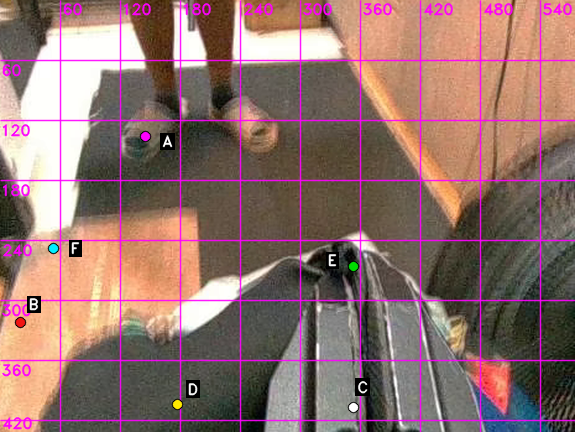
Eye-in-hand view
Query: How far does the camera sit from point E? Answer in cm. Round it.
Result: Around 10 centimetres.
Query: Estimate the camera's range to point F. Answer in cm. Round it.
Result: Around 106 centimetres.
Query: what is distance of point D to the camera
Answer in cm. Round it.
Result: Around 10 centimetres.
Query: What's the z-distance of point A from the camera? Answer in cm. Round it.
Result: Around 125 centimetres.
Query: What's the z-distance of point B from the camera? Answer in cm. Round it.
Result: Around 94 centimetres.
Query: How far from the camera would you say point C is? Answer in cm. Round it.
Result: Around 6 centimetres.
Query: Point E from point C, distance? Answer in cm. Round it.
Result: Around 4 centimetres.
